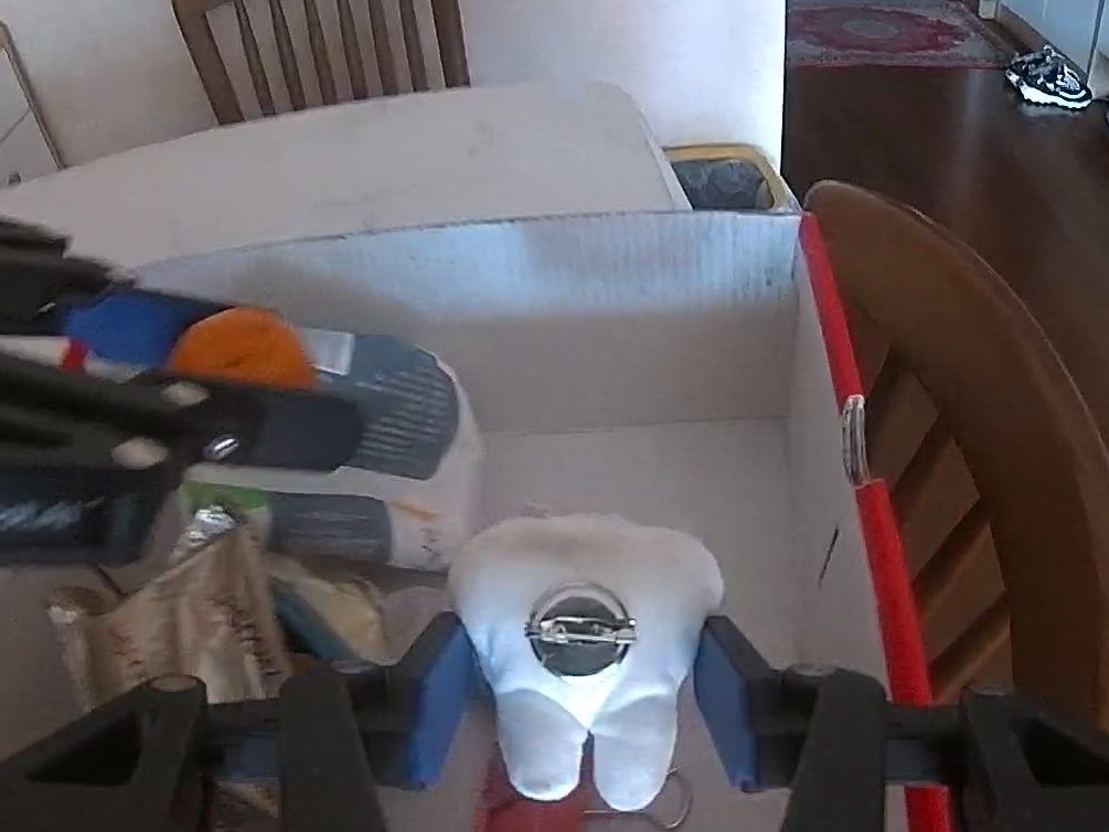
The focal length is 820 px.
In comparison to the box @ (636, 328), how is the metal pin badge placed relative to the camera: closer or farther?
closer

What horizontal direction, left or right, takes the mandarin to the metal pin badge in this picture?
right

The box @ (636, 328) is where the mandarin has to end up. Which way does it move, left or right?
right

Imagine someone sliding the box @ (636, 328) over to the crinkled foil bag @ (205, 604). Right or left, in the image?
left

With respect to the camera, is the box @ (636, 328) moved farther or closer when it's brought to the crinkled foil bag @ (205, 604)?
closer

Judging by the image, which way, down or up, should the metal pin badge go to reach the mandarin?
up

